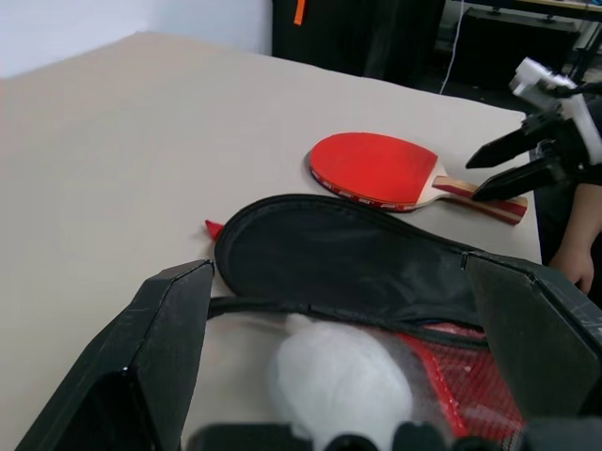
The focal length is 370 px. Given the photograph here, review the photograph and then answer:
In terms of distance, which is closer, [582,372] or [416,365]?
[582,372]

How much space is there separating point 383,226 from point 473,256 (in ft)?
0.753

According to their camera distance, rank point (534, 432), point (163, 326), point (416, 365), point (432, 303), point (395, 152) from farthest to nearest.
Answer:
1. point (395, 152)
2. point (432, 303)
3. point (416, 365)
4. point (163, 326)
5. point (534, 432)

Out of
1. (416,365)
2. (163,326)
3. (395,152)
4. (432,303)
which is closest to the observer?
(163,326)

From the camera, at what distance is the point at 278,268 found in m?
0.281

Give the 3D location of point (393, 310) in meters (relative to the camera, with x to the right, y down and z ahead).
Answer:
(0.065, 0.058, 0.260)

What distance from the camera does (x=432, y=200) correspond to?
361 millimetres

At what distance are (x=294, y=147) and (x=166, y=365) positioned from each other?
1.272 ft

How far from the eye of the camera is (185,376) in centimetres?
7.9

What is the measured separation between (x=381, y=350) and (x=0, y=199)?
348mm

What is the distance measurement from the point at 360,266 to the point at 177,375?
9.03 inches

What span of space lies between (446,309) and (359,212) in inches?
4.63

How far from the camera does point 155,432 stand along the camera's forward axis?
6.4 centimetres

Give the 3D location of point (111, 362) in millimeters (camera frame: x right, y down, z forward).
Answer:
(-30, 21, 58)

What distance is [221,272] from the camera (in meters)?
0.265

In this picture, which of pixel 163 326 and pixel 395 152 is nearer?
pixel 163 326

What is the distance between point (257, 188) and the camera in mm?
372

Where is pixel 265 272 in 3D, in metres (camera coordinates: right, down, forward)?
(-0.026, 0.033, 0.277)

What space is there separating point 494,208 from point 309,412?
29.1 centimetres

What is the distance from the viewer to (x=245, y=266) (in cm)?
27.8

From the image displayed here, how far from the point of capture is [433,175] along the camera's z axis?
388 mm

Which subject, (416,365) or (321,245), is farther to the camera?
(321,245)

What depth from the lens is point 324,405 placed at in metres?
0.155
